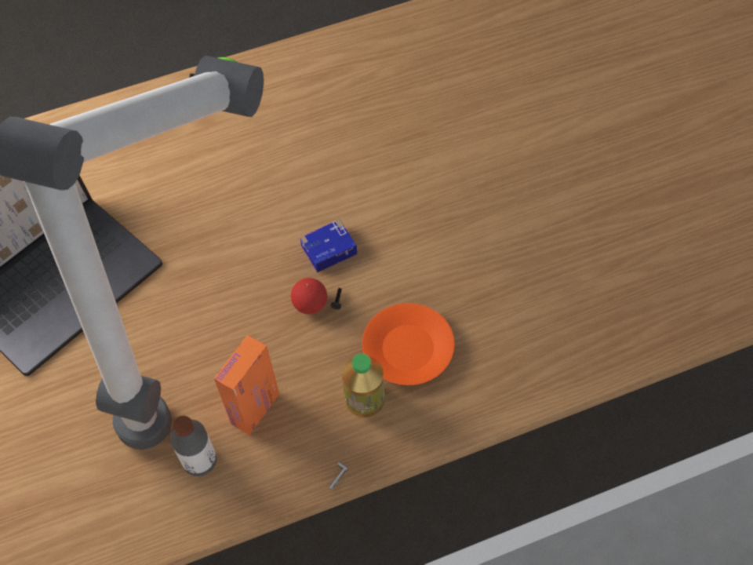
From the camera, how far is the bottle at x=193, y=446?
1.61 metres
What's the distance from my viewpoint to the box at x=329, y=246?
1.89 metres
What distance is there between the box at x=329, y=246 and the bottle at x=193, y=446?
0.47 metres
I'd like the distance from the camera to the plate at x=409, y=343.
1.81 metres
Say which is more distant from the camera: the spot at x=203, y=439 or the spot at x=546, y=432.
the spot at x=546, y=432
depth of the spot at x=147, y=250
1.92 metres
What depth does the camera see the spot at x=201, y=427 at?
1.62 metres
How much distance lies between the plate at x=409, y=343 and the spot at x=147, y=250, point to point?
0.53 metres
